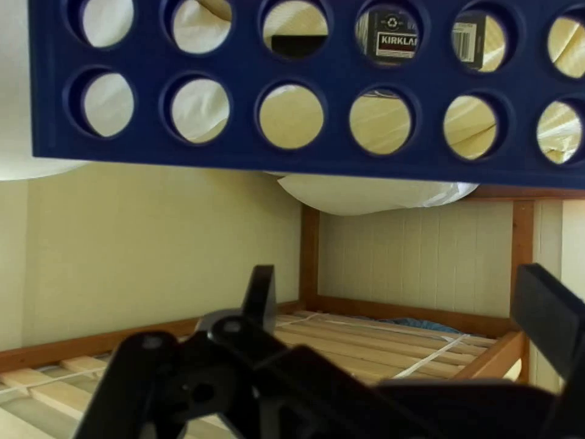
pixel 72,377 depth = 1.1 metres
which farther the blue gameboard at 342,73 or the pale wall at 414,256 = the pale wall
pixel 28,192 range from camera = 1.3 metres
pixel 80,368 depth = 1.2 metres
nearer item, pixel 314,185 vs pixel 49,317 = pixel 49,317
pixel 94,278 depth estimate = 1.4 metres
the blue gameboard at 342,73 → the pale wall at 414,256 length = 1.7 metres
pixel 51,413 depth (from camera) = 0.9 metres
